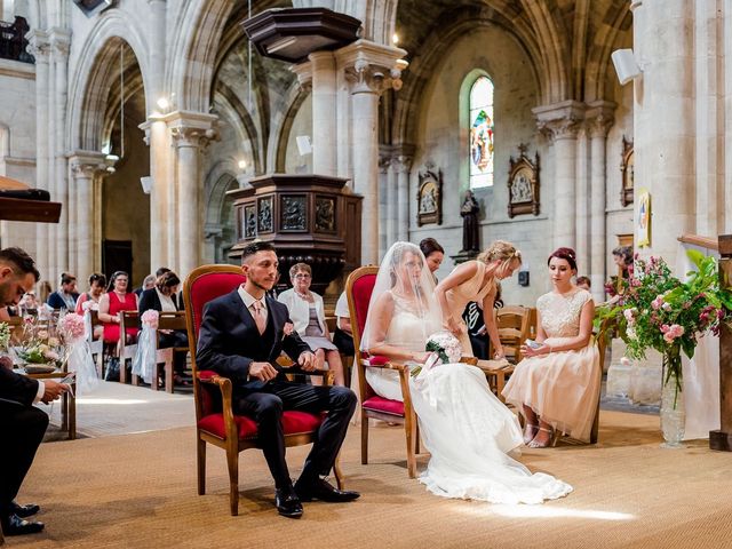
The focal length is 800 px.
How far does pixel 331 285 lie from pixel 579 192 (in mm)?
7763

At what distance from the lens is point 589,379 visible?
18.5ft

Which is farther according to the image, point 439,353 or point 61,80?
point 61,80

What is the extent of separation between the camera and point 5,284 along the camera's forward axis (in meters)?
3.58

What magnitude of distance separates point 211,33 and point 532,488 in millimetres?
13001

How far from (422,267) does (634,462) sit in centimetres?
178

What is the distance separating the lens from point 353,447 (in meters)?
5.49

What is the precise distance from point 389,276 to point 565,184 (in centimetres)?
1224

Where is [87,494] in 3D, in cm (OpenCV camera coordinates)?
(-148, 117, 426)

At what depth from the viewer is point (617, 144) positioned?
16.2 m

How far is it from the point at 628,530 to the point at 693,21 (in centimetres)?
523

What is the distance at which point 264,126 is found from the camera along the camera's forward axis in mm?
23953

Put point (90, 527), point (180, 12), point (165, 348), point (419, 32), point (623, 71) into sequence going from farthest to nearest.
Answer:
point (419, 32) → point (180, 12) → point (165, 348) → point (623, 71) → point (90, 527)

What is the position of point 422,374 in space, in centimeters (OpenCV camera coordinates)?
(33, 59, 470)

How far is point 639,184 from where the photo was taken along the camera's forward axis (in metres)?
7.55

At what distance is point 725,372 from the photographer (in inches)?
209

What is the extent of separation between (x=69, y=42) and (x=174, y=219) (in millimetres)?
7838

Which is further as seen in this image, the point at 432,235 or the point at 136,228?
the point at 136,228

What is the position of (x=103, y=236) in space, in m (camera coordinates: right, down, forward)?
(-8.47, -1.24, 25.81)

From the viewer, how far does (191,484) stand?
14.6 feet

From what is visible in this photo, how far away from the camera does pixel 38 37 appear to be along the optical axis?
20.2m

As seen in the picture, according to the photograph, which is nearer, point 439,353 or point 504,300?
point 439,353

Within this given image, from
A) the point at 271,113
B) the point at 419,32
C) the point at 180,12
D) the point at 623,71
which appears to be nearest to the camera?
the point at 623,71
